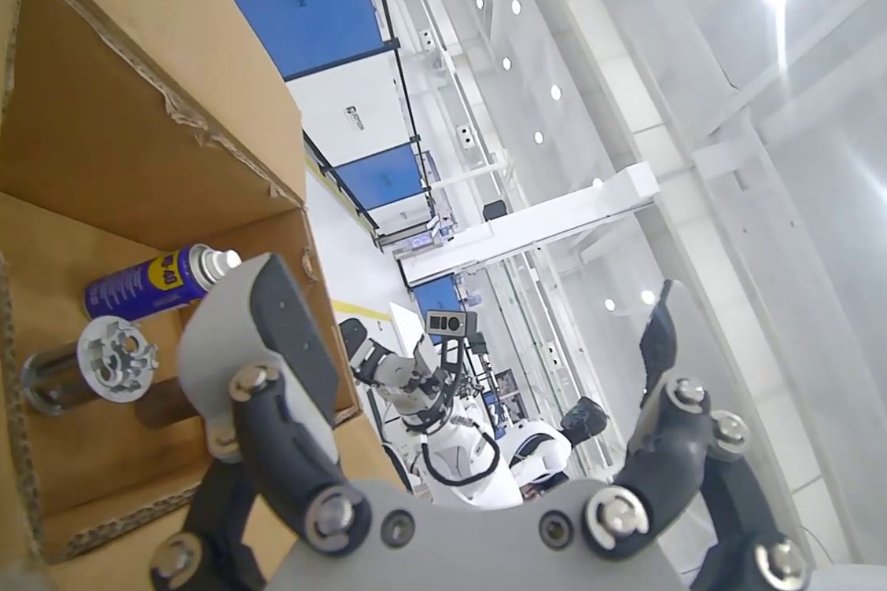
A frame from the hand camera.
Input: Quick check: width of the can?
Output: About 44 millimetres.
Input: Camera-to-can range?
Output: About 284 millimetres.
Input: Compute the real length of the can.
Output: About 121 millimetres.
